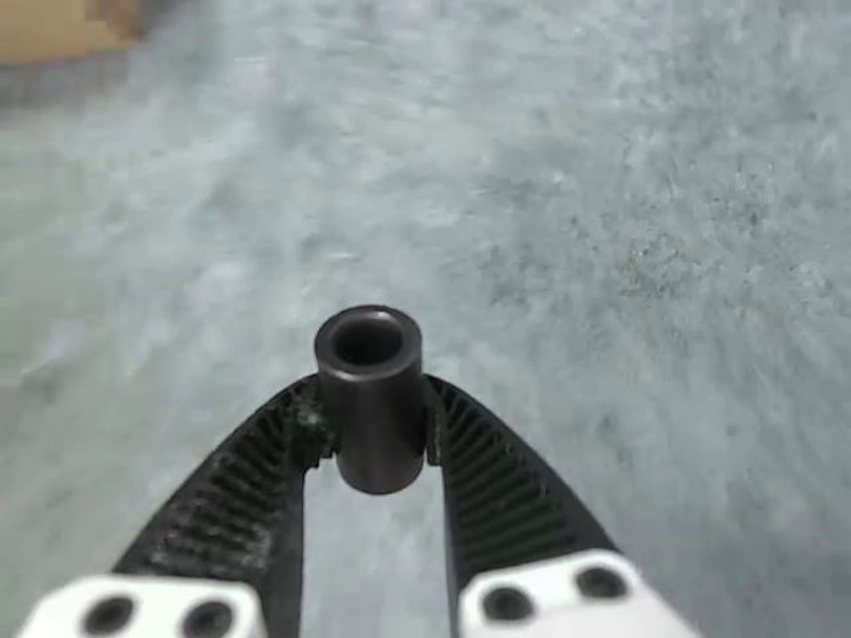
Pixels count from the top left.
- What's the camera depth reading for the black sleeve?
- ~104 millimeters
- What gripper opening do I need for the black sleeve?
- ~19 millimeters
